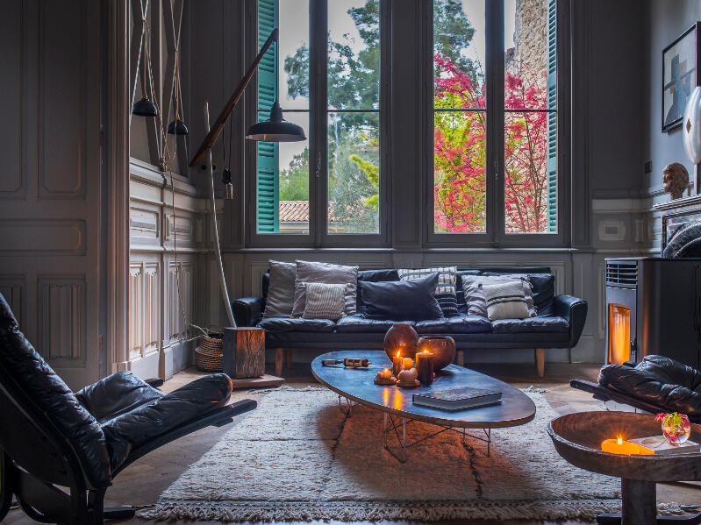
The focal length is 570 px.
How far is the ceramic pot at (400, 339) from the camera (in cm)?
292.4
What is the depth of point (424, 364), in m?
2.678
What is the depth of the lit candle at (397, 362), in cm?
278.1
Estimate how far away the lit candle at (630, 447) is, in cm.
149.0
